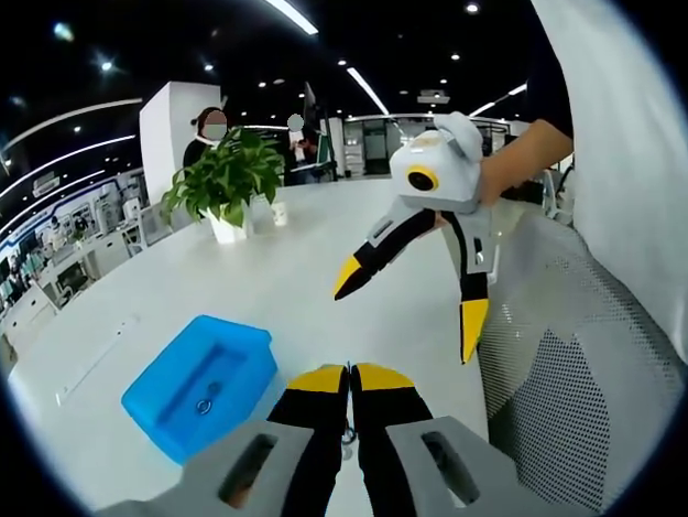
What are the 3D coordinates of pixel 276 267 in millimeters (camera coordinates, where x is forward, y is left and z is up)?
(480, 143, -19)

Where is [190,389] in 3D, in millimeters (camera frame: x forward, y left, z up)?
(199, 183, -155)

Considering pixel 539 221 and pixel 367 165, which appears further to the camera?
pixel 367 165

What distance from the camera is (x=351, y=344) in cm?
26.7

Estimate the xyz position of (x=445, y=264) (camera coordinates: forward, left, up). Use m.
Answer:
(0.417, -0.194, -0.010)

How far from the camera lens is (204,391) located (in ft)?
0.652

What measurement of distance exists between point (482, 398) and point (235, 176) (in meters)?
0.664

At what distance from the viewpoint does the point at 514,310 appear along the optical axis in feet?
0.715

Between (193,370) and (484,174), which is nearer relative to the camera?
(484,174)

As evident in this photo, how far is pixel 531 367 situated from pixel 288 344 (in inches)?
11.15

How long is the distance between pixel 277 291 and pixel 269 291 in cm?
1.8

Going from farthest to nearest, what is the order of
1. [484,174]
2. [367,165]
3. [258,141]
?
[367,165] > [258,141] > [484,174]

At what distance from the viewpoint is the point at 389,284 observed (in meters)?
0.377

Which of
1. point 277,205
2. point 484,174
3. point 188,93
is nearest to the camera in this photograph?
point 484,174

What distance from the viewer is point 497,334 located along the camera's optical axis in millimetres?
229

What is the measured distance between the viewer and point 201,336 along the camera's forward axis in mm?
248

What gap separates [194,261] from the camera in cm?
56.2

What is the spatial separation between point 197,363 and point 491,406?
348mm

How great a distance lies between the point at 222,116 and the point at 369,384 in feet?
6.204

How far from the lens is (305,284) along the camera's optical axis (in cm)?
40.5

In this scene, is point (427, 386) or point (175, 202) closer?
point (427, 386)

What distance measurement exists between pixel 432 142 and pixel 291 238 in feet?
1.722

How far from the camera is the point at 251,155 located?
0.563m
